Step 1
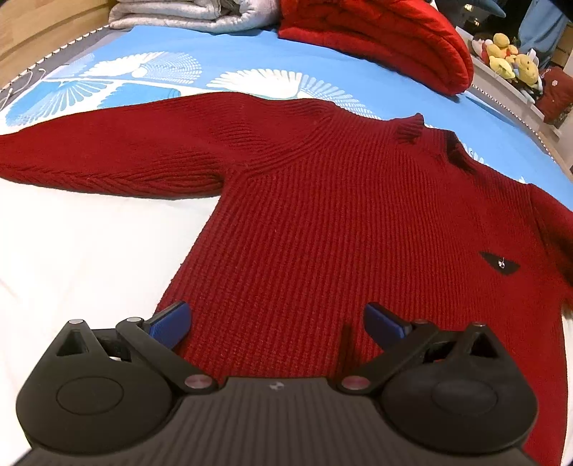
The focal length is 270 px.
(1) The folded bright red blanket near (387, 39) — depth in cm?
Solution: 51.1
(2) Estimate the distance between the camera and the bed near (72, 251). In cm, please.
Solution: 17.6
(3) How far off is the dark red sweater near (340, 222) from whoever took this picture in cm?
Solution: 22.4
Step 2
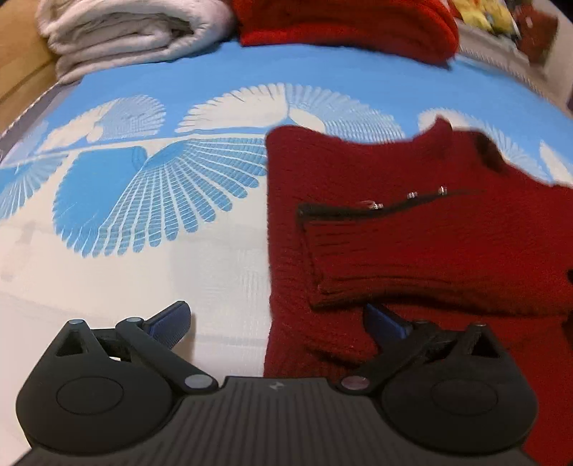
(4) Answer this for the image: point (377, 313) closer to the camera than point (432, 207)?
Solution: yes
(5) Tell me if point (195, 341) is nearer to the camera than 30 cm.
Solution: yes
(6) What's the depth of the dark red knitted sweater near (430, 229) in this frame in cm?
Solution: 16.0
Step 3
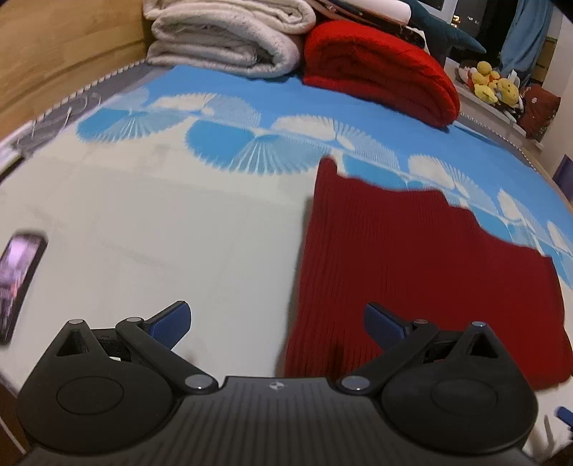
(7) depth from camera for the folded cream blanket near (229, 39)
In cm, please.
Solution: 67.4
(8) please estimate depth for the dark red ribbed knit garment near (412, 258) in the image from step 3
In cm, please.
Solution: 28.7
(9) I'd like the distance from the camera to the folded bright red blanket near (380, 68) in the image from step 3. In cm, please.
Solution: 66.9
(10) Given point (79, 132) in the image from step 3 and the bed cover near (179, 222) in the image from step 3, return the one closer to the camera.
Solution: bed cover near (179, 222) in the image from step 3
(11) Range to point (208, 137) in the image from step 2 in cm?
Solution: 27.8
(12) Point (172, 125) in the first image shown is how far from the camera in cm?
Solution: 26.4
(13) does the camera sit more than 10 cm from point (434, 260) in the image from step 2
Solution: yes
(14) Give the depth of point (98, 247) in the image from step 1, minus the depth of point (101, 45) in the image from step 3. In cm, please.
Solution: -36.1
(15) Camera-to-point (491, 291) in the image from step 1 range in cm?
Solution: 21.5
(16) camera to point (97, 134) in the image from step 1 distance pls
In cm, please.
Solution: 24.8
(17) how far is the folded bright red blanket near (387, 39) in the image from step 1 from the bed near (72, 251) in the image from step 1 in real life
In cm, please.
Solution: 77.7
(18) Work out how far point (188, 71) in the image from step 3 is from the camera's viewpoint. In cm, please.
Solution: 71.6
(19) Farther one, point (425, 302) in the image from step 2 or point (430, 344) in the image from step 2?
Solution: point (425, 302) in the image from step 2
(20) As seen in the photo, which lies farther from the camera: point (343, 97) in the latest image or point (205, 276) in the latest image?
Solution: point (343, 97) in the latest image
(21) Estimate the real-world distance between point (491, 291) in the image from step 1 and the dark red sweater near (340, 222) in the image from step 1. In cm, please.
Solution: 18.6
